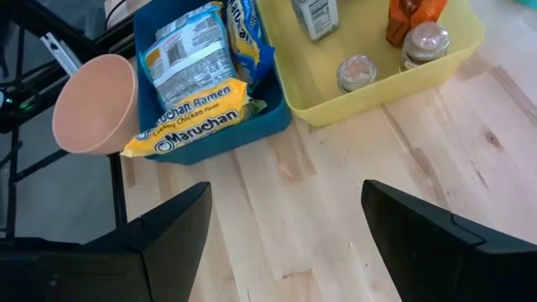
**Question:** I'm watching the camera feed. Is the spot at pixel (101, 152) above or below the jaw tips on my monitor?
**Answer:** Above

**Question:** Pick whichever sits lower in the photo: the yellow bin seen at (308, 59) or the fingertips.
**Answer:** The fingertips

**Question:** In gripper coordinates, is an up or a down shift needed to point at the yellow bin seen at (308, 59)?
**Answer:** Up

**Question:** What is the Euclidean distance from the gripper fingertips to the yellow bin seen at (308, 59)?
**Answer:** Roughly 11.5in

